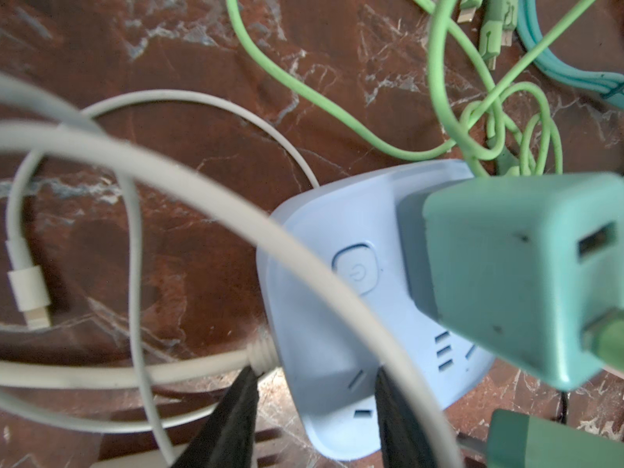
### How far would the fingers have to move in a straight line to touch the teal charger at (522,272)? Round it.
7 cm

